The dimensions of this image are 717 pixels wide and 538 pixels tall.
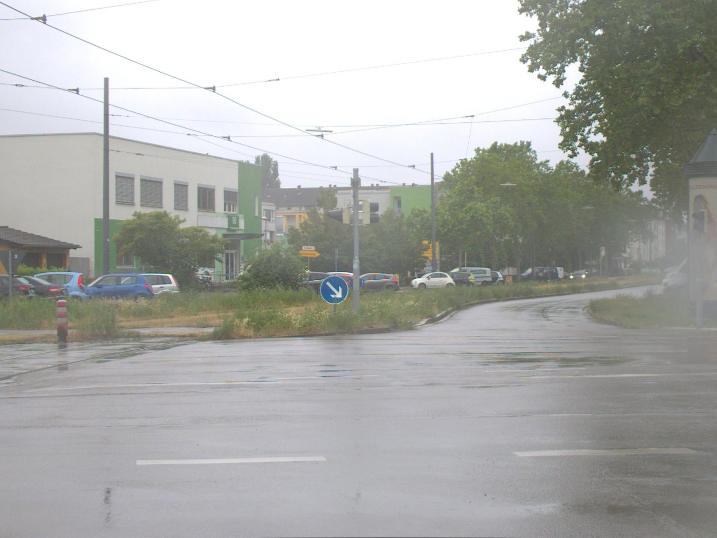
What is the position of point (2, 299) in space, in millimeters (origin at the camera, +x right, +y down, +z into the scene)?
(-8550, 725, 37040)

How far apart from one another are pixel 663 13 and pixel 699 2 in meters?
1.23

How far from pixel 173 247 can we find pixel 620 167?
26336 millimetres

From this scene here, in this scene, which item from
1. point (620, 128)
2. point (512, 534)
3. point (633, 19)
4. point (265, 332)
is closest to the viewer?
point (512, 534)

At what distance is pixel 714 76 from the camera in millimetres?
45230

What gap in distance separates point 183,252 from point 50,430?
198 ft

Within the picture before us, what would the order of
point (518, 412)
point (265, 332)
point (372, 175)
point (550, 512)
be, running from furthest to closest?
point (372, 175) > point (265, 332) > point (518, 412) > point (550, 512)

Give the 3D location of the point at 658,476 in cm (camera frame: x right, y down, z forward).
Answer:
(217, 149, 1108)

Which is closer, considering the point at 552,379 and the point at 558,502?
the point at 558,502

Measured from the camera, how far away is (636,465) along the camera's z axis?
1148 cm

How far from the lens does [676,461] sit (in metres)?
11.8

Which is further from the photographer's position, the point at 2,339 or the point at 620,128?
the point at 620,128

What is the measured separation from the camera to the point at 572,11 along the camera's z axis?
171ft

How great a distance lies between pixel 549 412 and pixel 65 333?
1917 centimetres

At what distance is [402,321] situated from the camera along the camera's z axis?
33492mm

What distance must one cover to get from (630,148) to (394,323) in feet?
79.3

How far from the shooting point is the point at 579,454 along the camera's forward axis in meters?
12.2

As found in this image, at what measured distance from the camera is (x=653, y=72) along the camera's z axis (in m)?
45.3

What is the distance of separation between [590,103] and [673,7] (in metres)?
8.43

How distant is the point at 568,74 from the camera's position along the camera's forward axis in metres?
49.5

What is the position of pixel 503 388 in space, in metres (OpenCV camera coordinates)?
(1.70, 1.38, 17.91)

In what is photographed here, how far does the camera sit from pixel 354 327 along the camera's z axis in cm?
3166

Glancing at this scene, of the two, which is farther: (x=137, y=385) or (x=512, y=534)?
(x=137, y=385)
